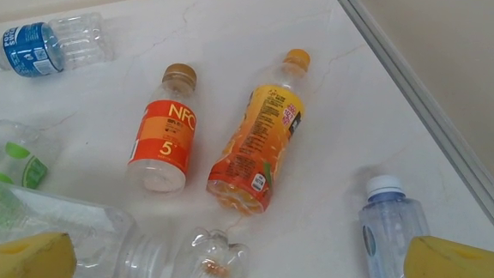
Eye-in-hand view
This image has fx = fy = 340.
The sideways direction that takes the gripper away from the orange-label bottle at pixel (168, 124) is right.
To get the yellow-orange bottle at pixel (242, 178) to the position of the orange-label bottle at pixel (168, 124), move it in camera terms 73 millimeters to the left, 48 millimeters up and 36 millimeters forward.
